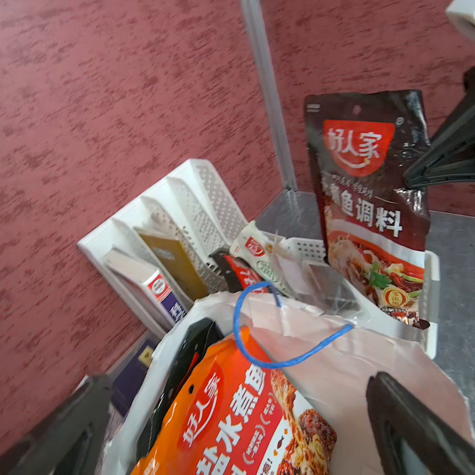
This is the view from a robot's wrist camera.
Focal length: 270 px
Query: Tracing a straight line with your finger from the dark brown condiment packet at (x=371, y=197) toward the black packet at (x=187, y=361), do you move left or right?
[1] left
[2] right
Result: 1
Query: If this picture were rotated 180 degrees, would the black packet at (x=187, y=361) end up to the left or right of the dark brown condiment packet at (x=371, y=197)?
[1] left
[2] right
Result: 2
